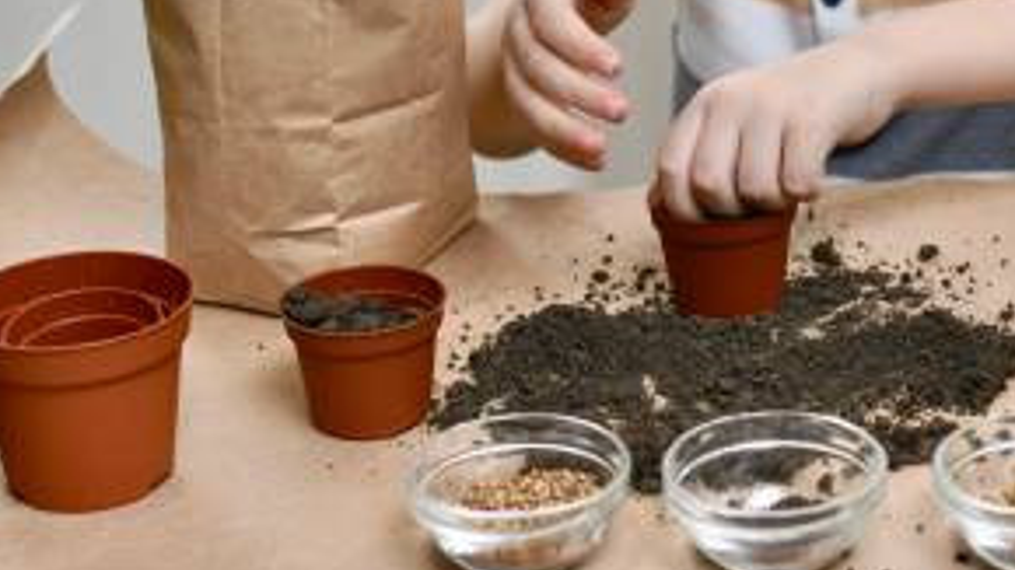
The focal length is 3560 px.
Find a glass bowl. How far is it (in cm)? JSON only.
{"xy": [775, 491], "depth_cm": 128.9}
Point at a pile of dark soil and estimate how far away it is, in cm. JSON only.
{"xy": [754, 361], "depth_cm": 141.0}
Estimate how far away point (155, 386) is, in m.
1.307
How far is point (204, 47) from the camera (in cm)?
144.5
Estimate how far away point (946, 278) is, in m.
1.520
